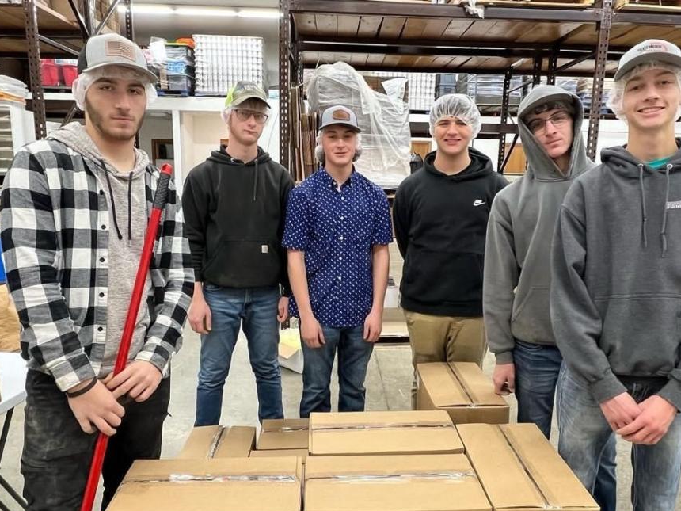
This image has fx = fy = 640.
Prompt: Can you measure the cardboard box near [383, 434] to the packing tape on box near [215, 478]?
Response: 0.48 m

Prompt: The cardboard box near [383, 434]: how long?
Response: 0.41 m

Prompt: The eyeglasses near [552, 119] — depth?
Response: 1.96 m

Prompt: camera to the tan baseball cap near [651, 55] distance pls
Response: 1.56 m

